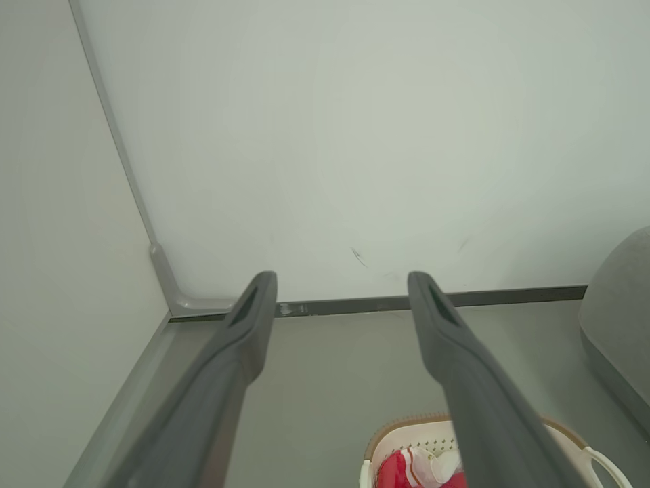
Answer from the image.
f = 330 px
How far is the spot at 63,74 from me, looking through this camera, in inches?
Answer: 23.9
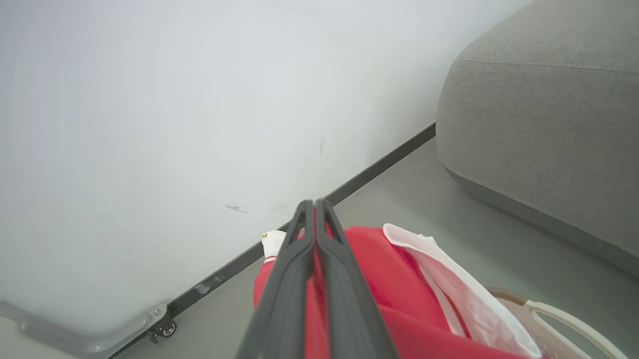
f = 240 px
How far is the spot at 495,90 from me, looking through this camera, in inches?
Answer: 14.2
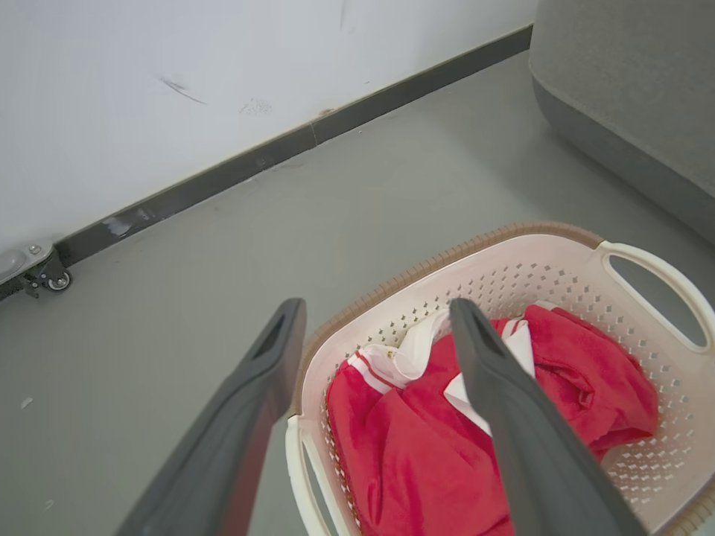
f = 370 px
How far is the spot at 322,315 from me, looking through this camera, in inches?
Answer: 19.8
